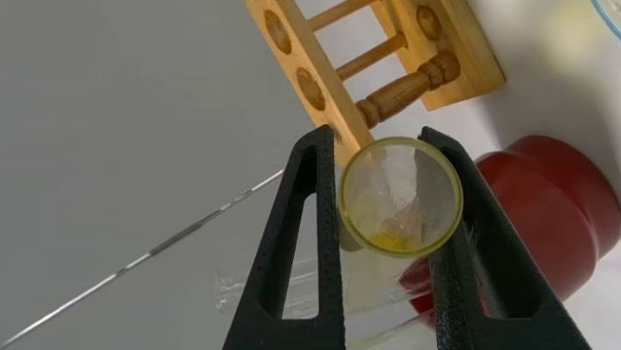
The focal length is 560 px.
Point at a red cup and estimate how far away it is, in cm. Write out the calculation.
Position in the image: (551, 188)
Edge pixels: (521, 139), (596, 262)
Apparent size = √((596 − 521)² + (262 − 139)²) = 144 px
Real size ≈ 6.7 cm
Depth = focal length × real size / apparent size = 560 × 6.7 / 144 = 26.1 cm
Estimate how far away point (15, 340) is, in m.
0.398
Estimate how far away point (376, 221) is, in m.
0.108
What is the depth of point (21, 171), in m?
0.402
